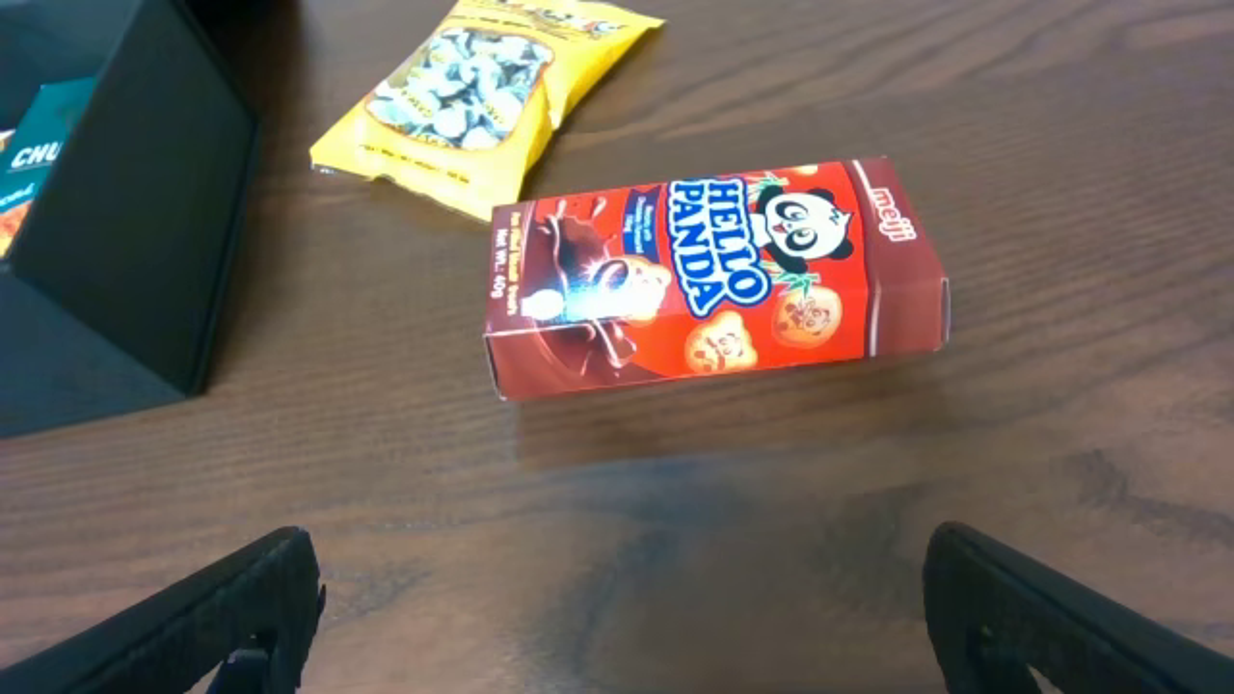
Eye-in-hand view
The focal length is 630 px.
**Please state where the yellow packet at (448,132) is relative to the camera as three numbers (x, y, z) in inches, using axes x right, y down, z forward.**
(-2.9, -3.7, 11.0)

